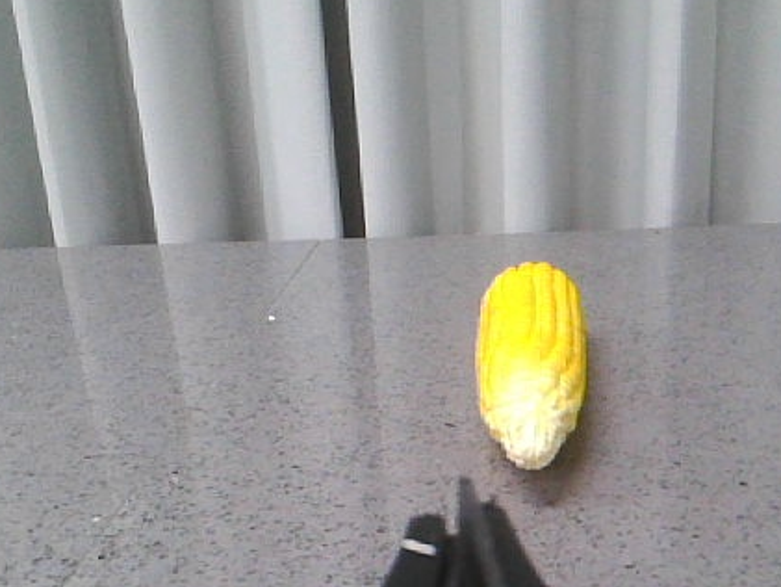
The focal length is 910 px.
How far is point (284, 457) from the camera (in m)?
0.384
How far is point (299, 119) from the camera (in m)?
0.730
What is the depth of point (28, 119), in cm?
75.9
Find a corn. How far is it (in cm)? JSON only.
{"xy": [535, 357], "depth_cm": 36.8}
